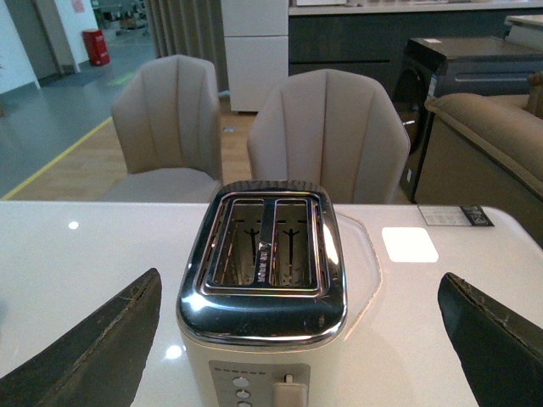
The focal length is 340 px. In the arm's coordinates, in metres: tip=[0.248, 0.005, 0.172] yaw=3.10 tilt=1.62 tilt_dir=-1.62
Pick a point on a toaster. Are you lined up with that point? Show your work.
Toaster: at (262, 280)
Going straight down, the gripper lands: below the image
Gap right in the image ≈ -0.020 m
Gap up in the image ≈ 0.166 m
Image right, in the arm's axes = (cos(yaw), sin(yaw)) = (cos(3.10), sin(3.10)) = (-0.999, 0.042)
Image up, in the arm's axes = (-sin(yaw), cos(yaw)) = (-0.042, -0.999)
Move = gap right · image right + gap up · image up = -0.020 · (-0.999, 0.042) + 0.166 · (-0.042, -0.999) = (0.013, -0.167) m
New position = tip + move = (0.248, 0.005) + (0.013, -0.167) = (0.261, -0.162) m
Length of the move = √(0.013² + (-0.167)²) = 0.168 m
Lined up (within 0.02 m)? 0.168 ≥ 0.02, so no
